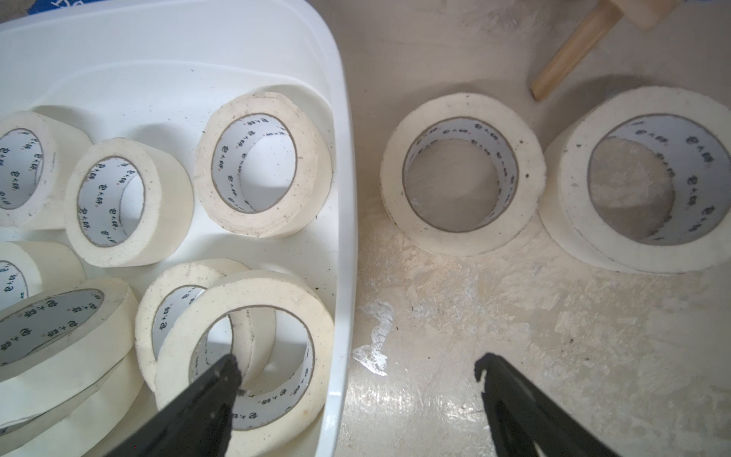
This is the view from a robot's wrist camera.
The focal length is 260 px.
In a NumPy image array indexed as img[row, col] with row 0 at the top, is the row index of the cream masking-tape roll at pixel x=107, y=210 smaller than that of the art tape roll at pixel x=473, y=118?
no
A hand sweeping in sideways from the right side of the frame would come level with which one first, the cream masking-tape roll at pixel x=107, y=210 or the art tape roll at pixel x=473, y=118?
the art tape roll
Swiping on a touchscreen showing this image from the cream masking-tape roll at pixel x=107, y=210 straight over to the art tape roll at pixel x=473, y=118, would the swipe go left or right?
right
